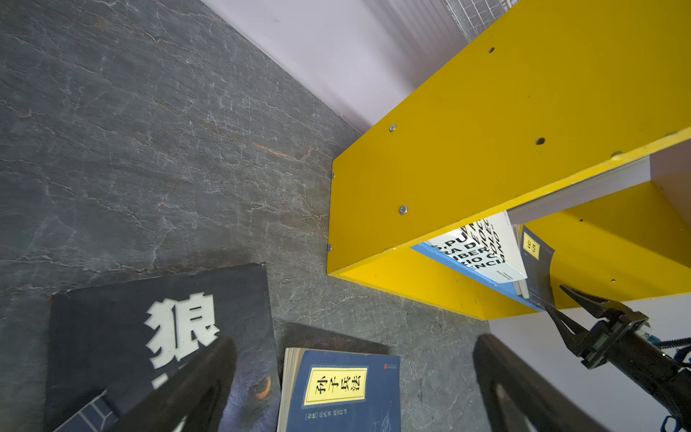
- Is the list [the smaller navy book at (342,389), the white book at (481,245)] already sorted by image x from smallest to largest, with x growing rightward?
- Yes.
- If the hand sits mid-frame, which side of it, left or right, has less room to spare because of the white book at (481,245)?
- Right.
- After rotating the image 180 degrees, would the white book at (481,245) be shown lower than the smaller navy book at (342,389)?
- Yes.
